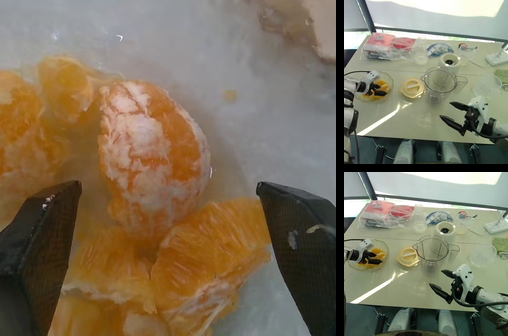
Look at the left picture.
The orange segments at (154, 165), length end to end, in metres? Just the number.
0.054
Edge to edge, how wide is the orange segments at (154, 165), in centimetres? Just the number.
3.8
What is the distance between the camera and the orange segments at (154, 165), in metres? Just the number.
0.088
